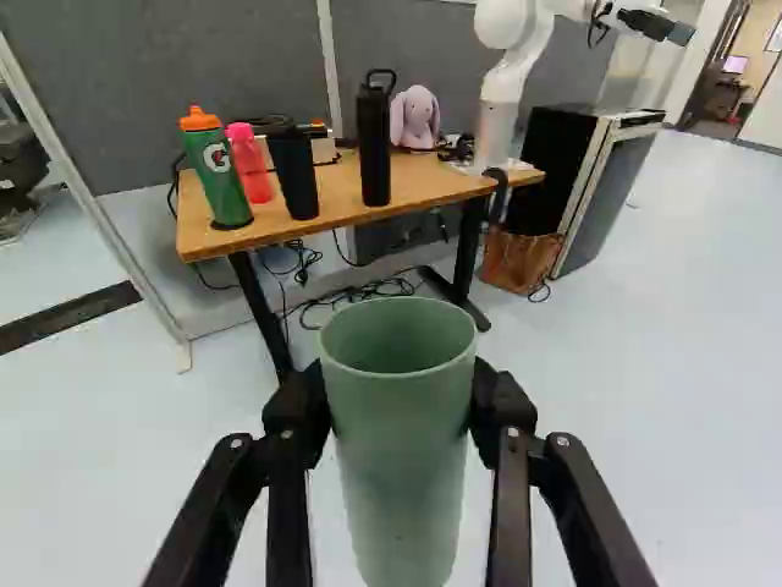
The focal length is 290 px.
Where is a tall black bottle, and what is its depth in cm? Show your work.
Location: (374, 144)
Edges: (357, 136), (389, 138)
Apparent span = sqrt((389 - 357)^2 + (138 - 136)^2) = 32 px
Actual span ≈ 7.3 cm
Depth = focal length * actual span / apparent span = 290 * 7.3 / 32 = 66.2 cm
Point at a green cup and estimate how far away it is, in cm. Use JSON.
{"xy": [402, 470], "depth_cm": 12.2}
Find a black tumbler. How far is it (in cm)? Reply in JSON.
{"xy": [295, 173], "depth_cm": 63.4}
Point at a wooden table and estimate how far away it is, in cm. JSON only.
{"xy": [433, 185], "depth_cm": 86.3}
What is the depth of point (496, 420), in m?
0.129
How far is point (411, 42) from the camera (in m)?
1.101
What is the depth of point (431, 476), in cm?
12.6
